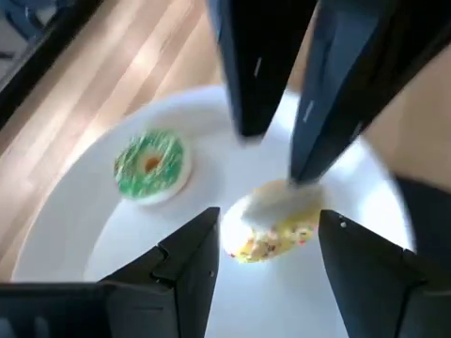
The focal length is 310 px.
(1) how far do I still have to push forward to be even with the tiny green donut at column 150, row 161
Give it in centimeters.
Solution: The tiny green donut at column 150, row 161: 7.2 centimeters.
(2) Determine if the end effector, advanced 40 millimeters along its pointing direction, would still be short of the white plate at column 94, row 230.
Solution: Yes.
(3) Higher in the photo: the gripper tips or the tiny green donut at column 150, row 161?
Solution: In the photo, the tiny green donut at column 150, row 161 appears higher than the gripper tips.
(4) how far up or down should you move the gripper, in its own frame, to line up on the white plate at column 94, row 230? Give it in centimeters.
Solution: The gripper should go 3.8 centimeters down.
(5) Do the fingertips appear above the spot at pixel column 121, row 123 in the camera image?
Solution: No.
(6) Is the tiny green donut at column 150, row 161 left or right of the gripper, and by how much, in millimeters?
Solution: 67 millimeters left or so.
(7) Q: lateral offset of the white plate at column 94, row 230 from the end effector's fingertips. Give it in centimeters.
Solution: 10.1 centimeters left or so.
